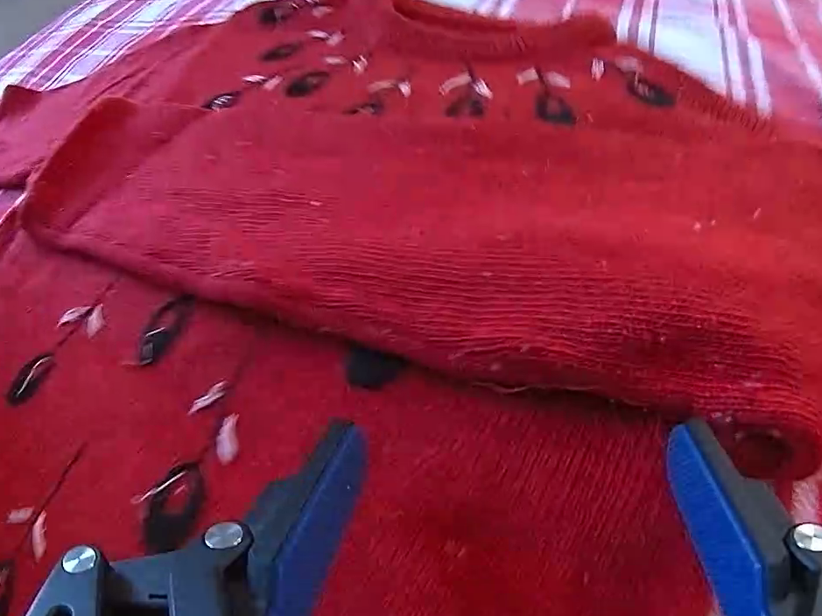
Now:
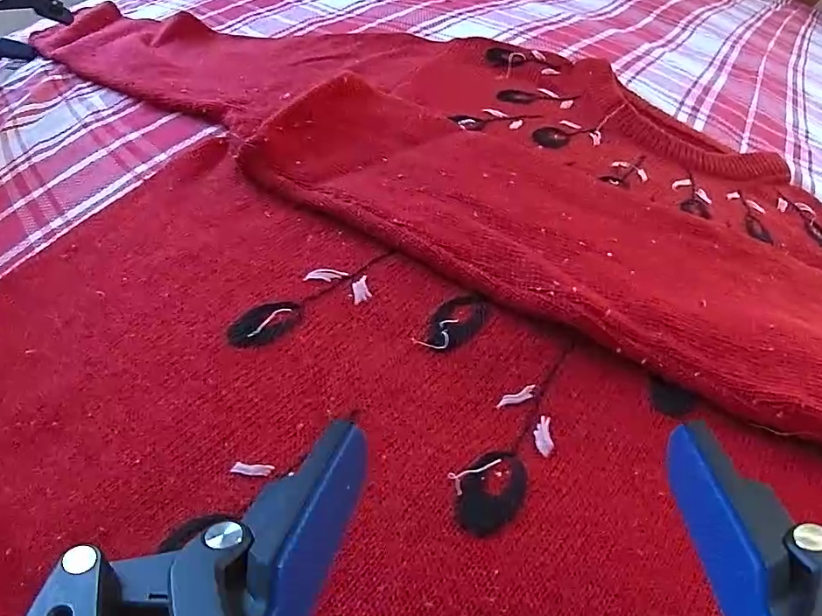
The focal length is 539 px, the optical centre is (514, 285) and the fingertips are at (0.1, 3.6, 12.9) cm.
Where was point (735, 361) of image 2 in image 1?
[437, 302]
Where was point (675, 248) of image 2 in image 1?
[409, 168]
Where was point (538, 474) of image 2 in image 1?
[219, 483]
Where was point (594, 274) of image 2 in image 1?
[287, 234]
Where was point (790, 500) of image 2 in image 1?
[525, 480]
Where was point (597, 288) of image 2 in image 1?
[282, 251]
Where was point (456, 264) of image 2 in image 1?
[159, 269]
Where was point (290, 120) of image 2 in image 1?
[53, 169]
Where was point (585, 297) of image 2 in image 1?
[257, 269]
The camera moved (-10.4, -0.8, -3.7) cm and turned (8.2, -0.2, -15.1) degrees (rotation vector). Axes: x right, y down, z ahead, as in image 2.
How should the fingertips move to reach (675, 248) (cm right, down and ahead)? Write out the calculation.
In image 1: (409, 168)
Lens distortion: small
Without the rotation = (409, 168) rotated by (-8.2, 0.2, 15.1) degrees = (437, 224)
Shift in x = 437 − 675 = -238 px
Pixels from centre = 437 − 514 = -77 px
Depth = (focal length × move right − pixels from centre × move ahead) / shift = (539 × (-10.4) − (-77) × (-3.7)) / (-238) = (-5605.6 − 284.9) / (-238) = -5890.5 / (-238) = 24.8 cm
Right of the camera ≈ 7.6 cm
Down from the camera ≈ -1.8 cm
From the fingertips = (right, down, depth) − fingertips = (7.6, -1.8, 24.8) − (0.1, 3.6, 12.9) = (7.5, -5.4, 11.9) cm
Would closing now pinch that exact spot? no
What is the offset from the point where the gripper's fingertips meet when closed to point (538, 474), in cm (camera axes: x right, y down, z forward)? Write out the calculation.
In image 1: (219, 483)
Lens distortion: too large to triangulate
Estimated depth ≈ 15.4 cm
Right of the camera ≈ 0.7 cm
Down from the camera ≈ 5.6 cm
From the fingertips = (right, down, depth) − fingertips = (0.7, 5.6, 15.4) − (0.1, 3.6, 12.9) = (0.6, 2.0, 2.5) cm
Would closing now pinch that exact spot? no
